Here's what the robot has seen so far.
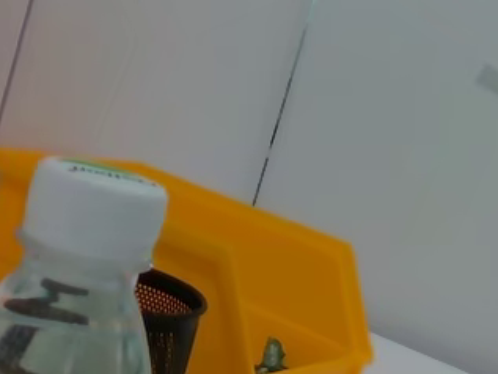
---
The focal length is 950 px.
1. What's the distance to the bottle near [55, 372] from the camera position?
Its depth is about 21.4 cm.
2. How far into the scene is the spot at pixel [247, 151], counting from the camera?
That's 95.2 cm.
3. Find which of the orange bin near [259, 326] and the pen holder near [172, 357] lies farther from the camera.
The orange bin is further.
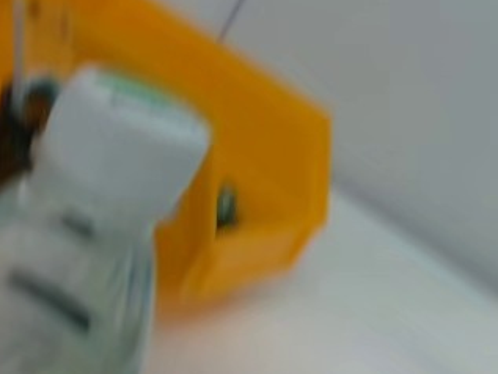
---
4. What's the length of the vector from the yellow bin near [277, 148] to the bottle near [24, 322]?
It comes to 41.0 cm.
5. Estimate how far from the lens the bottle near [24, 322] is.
Somewhere near 18.9 cm.
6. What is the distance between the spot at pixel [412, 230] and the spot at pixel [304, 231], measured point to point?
Roughly 37.2 cm.
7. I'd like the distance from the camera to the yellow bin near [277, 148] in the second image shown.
About 59.1 cm.
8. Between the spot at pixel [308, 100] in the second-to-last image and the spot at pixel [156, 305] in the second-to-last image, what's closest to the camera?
The spot at pixel [156, 305] in the second-to-last image is in front.
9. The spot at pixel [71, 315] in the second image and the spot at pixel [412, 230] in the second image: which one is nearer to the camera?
The spot at pixel [71, 315] in the second image is nearer.
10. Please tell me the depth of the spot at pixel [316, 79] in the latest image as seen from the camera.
About 93.4 cm from the camera.
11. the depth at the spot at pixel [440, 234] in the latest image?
Looks like 91.6 cm.
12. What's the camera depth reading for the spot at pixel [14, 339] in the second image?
It's 18.8 cm away.
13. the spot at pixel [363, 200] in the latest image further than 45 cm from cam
Yes
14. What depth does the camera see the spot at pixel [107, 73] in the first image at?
Roughly 70.7 cm from the viewpoint.
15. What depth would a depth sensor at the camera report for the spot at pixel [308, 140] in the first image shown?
It's 97.5 cm away.
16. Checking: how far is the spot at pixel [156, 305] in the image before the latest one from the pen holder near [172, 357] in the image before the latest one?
Close to 5.9 cm.
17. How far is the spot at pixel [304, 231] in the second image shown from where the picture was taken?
57.4 cm, roughly.
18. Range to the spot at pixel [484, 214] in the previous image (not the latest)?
The depth is 90.8 cm.
